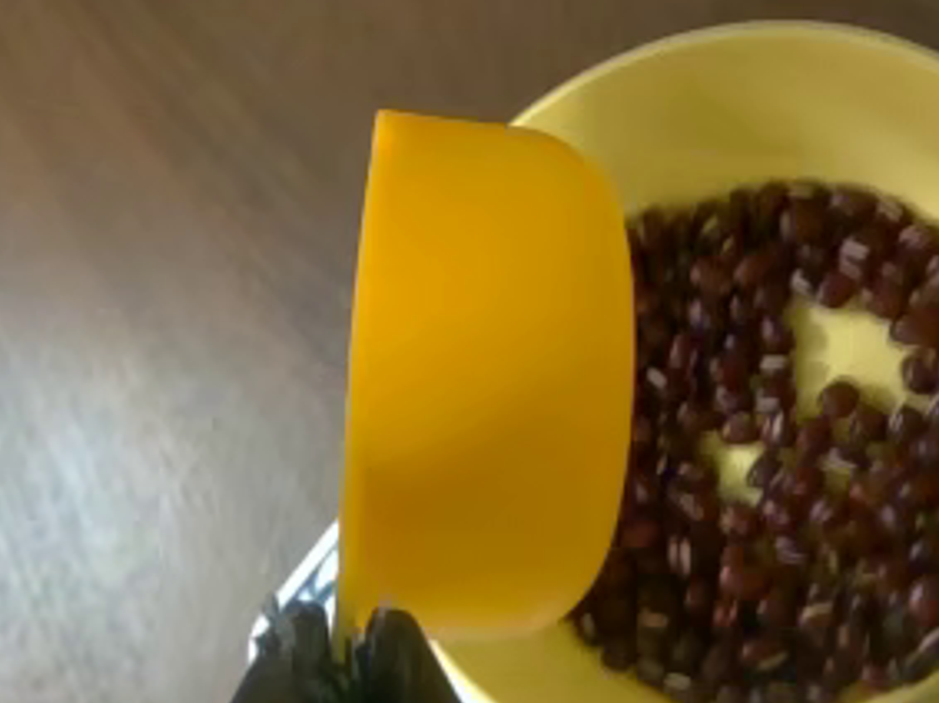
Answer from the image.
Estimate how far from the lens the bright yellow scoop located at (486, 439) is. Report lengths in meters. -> ~0.108 meters
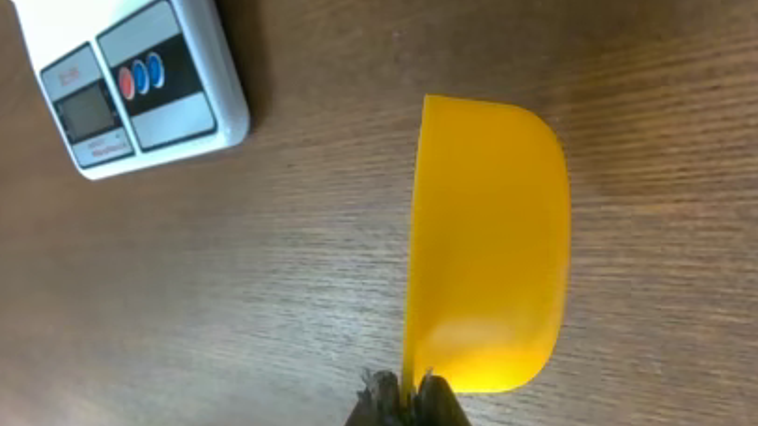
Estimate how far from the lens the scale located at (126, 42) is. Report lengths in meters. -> ~0.259 meters
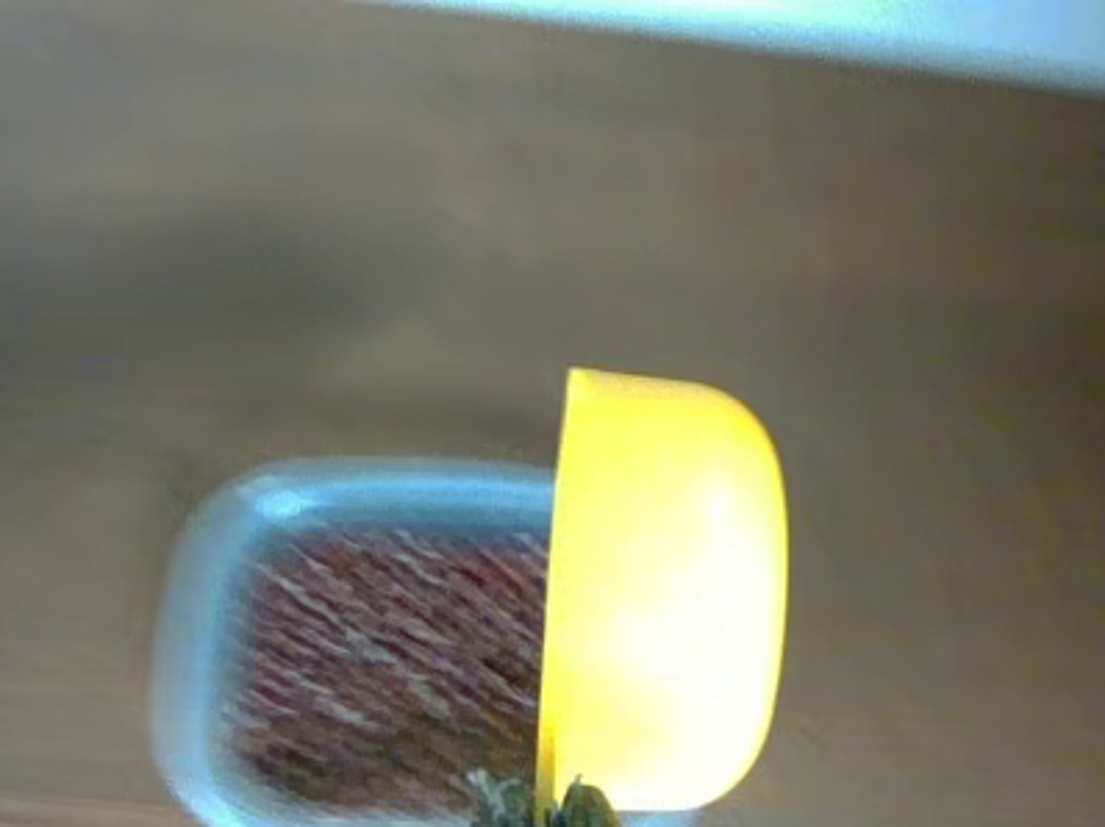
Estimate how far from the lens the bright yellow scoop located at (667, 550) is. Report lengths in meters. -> ~0.111 meters
